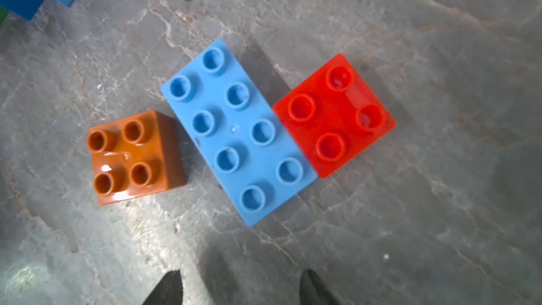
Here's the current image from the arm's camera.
1. How far apart are the fingertips and the orange brick at (132,144)? Answer in millimeters. A rough figure will do. Don't use digits.
sixty-nine millimetres
2. Does pointing the jaws straight at the blue brick at (256,161) require an upward or a downward shift in the gripper camera image?
up
3. How far sideways must you move the gripper to be aligned with the blue brick at (256,161)? Answer in millimeters. A rough figure will do. Don't use digits.
six millimetres to the right
4. How far ahead of your fingertips is the blue brick at (256,161), counting only the way the gripper faces? Answer in millimeters. A rough figure will do. Don't use digits.
fifteen millimetres
